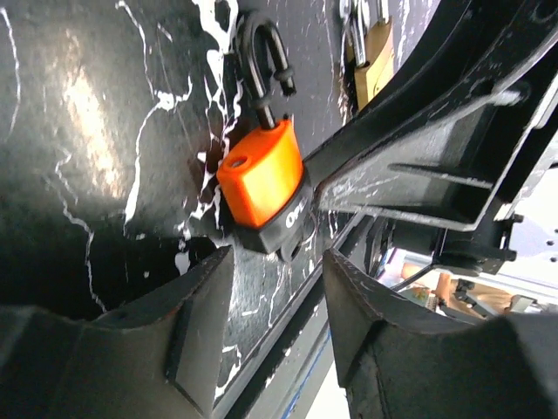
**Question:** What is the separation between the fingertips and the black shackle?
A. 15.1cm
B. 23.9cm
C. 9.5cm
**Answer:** C

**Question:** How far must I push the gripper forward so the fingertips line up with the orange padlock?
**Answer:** 1.2cm

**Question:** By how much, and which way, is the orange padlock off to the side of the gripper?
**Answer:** left 0.4cm

